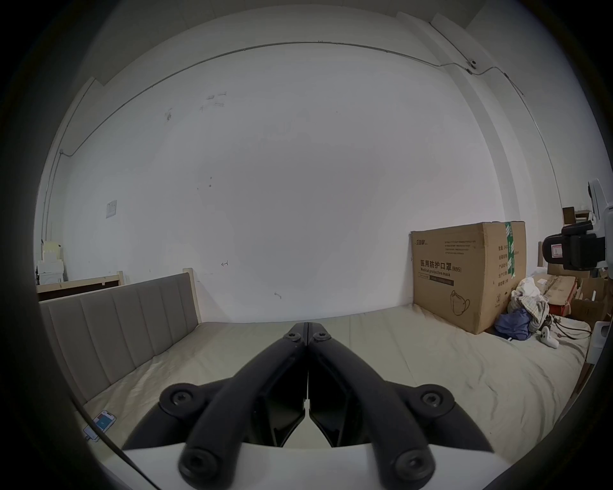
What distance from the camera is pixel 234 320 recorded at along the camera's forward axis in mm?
1096

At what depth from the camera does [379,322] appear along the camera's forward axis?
901mm

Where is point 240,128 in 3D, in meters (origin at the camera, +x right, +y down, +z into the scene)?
(-0.493, -0.880, 1.111)

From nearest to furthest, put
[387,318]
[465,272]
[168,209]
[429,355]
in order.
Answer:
1. [429,355]
2. [465,272]
3. [387,318]
4. [168,209]

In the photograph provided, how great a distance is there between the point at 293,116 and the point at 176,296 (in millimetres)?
1445

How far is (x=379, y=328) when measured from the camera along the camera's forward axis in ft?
2.70

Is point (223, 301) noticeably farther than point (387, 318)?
Yes

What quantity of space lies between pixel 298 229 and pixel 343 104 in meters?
1.07

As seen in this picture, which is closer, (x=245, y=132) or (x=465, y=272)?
(x=465, y=272)

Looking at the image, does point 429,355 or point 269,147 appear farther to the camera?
point 269,147

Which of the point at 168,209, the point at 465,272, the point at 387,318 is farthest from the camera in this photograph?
the point at 168,209

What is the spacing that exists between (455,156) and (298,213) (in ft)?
4.92

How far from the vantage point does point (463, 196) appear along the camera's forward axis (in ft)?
3.71

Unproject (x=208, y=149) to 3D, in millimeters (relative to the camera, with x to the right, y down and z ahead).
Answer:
(-735, -726, 1106)

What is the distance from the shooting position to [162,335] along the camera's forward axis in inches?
25.73

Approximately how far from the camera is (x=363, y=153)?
1.12 metres

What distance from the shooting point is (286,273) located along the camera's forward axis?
111.0cm

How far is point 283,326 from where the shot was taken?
100.3 centimetres

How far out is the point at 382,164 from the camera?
112.4cm

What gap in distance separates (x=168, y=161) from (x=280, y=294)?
54.80 inches

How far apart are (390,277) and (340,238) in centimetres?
43.9

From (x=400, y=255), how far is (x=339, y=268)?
0.44m

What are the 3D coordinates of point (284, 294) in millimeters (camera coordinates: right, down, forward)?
(-138, 307, 1108)
